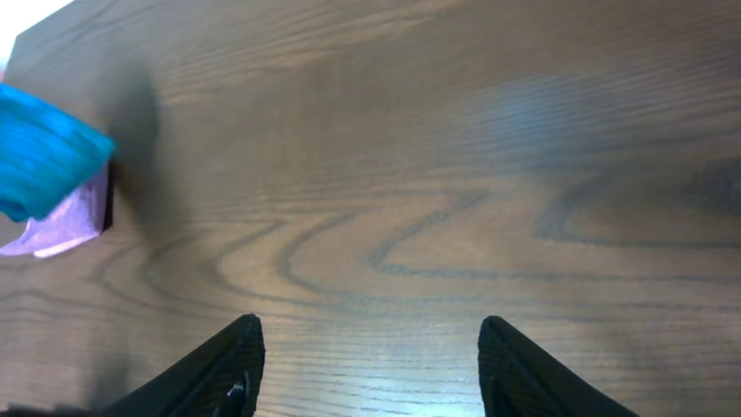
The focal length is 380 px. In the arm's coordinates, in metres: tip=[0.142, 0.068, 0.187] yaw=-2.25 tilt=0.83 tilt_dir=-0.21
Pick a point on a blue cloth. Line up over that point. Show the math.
Blue cloth: pixel (54, 151)
Where the gripper would land: (492, 327)
Offset right in the image ~ -0.406 m
Offset up in the image ~ 0.169 m
Image right, in the arm's axes = (cos(yaw), sin(yaw)) = (cos(-2.25), sin(-2.25)) = (-0.628, -0.778)
Image up, in the arm's axes = (-sin(yaw), cos(yaw)) = (0.778, -0.628)
Move = offset right * image right + offset up * image up = -0.406 * (-0.628, -0.778) + 0.169 * (0.778, -0.628) = (0.386, 0.210) m
Goal = tip + move = (0.142, 0.068) + (0.386, 0.210) = (0.528, 0.278) m
Length of the move = sqrt(0.386**2 + 0.210**2) = 0.439 m
Lined up before moving (within 0.02 m)? 0.439 >= 0.02, so no
